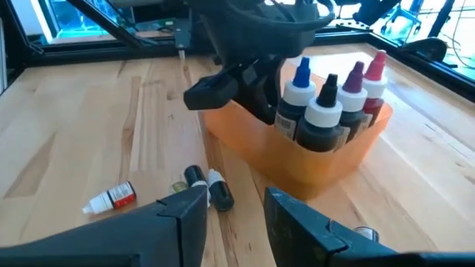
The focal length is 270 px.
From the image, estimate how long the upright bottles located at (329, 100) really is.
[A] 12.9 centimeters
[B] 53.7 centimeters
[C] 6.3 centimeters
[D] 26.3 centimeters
C

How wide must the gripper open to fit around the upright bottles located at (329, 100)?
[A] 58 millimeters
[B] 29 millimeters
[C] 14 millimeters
B

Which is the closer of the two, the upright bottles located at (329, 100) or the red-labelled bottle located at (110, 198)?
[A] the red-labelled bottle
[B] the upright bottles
B

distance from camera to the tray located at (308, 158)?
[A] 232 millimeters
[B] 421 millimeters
A

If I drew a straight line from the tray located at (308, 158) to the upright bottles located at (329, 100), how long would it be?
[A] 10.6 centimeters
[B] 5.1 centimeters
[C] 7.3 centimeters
B

